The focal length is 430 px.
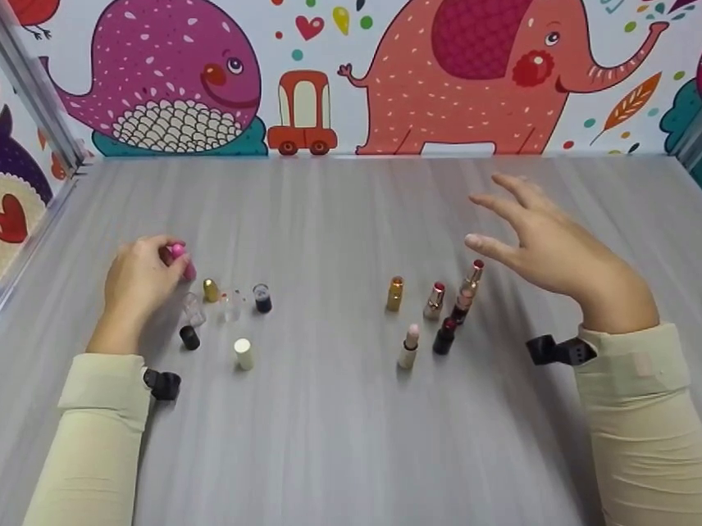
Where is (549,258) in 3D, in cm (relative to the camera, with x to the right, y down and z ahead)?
(18.5, -0.4, 41.4)

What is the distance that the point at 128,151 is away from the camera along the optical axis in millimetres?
836

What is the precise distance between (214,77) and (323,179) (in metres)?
0.261

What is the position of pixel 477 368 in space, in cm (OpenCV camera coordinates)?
(15.7, 13.2, 55.3)

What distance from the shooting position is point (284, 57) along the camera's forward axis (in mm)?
706

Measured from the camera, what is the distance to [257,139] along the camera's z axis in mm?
829

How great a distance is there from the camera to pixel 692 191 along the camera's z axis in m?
0.765

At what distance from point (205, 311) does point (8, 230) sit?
414 millimetres

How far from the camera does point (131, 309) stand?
0.455 meters

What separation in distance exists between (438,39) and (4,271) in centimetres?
81.6

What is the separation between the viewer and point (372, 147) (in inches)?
33.43

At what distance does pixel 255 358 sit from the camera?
1.802ft

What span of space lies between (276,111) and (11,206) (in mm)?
490

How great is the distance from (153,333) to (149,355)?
3.2cm

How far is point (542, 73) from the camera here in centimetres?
74.3

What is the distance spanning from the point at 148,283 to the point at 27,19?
1.743 ft

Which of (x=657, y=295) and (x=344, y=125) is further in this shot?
(x=344, y=125)

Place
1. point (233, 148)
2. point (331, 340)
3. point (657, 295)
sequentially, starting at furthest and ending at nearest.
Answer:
point (233, 148) → point (657, 295) → point (331, 340)

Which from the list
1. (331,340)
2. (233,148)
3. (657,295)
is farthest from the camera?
(233,148)

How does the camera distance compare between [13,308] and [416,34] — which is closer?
[13,308]

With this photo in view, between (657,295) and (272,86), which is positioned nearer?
(657,295)

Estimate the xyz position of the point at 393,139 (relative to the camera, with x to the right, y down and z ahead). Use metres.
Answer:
(0.083, -0.240, 0.836)

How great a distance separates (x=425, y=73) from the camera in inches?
29.10
